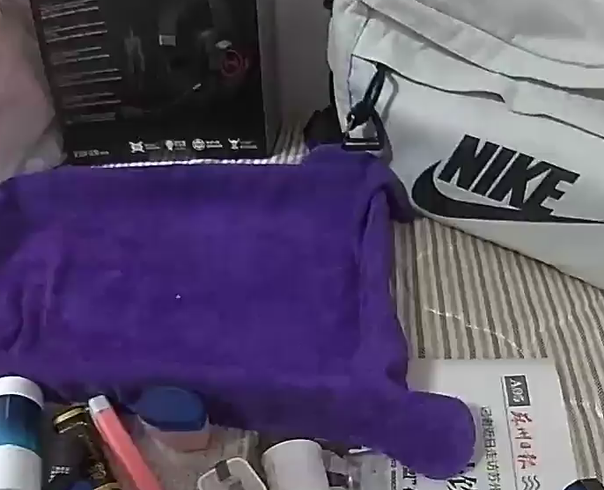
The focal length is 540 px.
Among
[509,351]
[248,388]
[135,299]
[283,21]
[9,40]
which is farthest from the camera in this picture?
[283,21]

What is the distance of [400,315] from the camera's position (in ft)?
1.117

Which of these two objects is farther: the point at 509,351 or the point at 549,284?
the point at 549,284

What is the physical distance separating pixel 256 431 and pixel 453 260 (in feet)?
0.632

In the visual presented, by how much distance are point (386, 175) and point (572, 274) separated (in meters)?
0.154

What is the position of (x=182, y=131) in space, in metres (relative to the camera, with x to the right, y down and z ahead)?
(-0.112, -0.109, 0.495)

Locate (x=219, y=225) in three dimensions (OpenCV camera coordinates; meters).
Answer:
(-0.063, -0.016, 0.416)

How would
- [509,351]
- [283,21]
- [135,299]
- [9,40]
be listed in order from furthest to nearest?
[283,21], [9,40], [135,299], [509,351]

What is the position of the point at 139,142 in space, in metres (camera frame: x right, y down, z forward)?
(-0.157, -0.103, 0.504)

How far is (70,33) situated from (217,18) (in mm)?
136

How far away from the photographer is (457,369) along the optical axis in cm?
29.7

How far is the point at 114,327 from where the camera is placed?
33.7 cm

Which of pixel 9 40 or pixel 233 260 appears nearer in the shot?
pixel 233 260

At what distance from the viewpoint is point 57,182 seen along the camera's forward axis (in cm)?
44.1

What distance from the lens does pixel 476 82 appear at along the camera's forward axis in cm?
34.8

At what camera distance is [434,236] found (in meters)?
0.404

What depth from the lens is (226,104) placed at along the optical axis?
0.475 m

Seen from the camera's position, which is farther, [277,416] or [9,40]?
[9,40]

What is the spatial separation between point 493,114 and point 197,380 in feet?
0.816

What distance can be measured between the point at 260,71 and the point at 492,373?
31.2cm

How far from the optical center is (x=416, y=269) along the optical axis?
375 mm

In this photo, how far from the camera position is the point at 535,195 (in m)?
0.334

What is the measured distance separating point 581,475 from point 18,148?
54.0 cm
